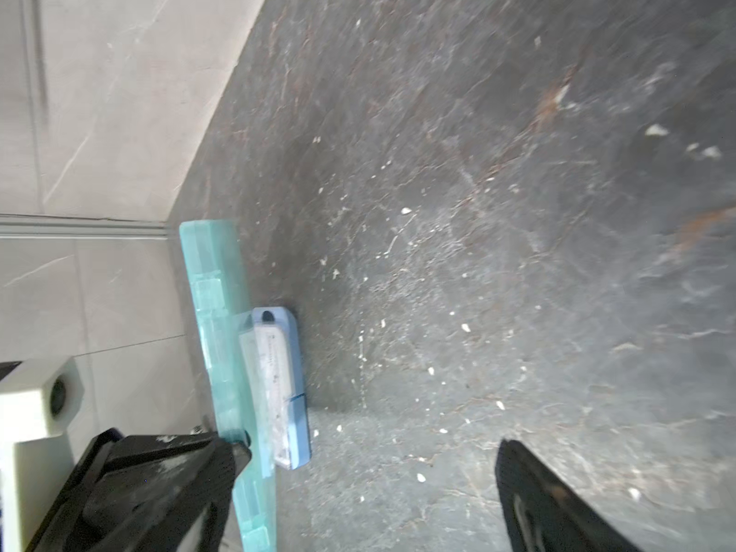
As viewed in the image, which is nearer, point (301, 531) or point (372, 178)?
point (372, 178)

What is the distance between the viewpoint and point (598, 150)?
0.18m

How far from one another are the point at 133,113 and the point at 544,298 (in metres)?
0.68

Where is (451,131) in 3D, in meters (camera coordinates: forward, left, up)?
(0.238, -0.064, 0.104)

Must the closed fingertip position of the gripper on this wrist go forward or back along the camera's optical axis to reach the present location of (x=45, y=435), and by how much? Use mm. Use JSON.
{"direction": "forward", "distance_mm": 53}

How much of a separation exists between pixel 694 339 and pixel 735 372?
1.9cm

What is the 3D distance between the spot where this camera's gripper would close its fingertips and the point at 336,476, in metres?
0.33

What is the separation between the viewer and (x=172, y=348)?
0.80m

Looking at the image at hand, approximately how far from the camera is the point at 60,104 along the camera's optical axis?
487 millimetres

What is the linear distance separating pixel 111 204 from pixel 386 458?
81.6 centimetres

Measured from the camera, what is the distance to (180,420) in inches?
29.73

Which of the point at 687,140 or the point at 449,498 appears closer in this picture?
the point at 687,140

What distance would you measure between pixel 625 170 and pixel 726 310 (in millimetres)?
79

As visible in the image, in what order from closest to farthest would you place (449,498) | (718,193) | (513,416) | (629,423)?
(718,193)
(629,423)
(513,416)
(449,498)

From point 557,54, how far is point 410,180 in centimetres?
12.3

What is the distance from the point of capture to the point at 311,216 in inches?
14.52

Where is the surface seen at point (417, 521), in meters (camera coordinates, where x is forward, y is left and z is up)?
(0.289, -0.046, -0.215)

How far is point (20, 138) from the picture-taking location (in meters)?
0.52

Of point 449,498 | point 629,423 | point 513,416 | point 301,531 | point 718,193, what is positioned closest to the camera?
point 718,193

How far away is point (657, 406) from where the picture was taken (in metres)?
0.17

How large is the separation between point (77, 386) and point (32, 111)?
1.830ft

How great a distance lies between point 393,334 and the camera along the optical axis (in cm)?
29.2

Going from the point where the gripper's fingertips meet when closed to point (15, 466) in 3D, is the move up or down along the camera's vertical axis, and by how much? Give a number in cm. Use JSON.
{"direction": "down", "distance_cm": 3.1}

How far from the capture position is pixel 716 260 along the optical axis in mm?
148

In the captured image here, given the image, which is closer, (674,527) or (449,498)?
(674,527)

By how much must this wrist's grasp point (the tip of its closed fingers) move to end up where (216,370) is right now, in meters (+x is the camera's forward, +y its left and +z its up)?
(0.098, 0.095, -0.004)

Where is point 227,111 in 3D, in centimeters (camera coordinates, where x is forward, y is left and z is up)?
(50.1, 22.6, 24.7)
